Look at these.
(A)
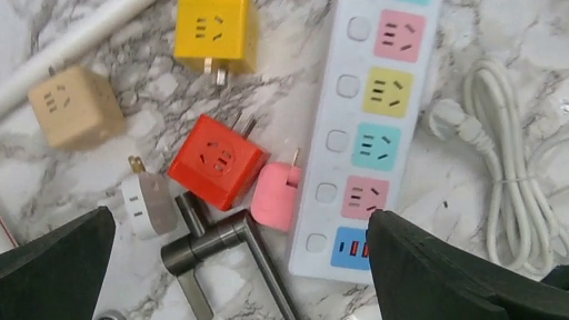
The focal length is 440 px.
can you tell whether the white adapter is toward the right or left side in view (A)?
Left.
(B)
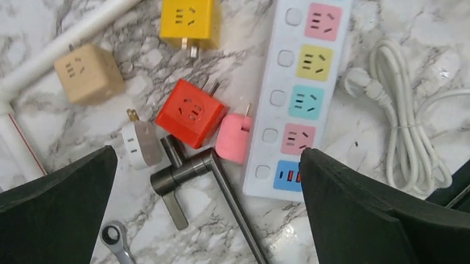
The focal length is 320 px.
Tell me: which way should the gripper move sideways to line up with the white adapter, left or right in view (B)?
Left.
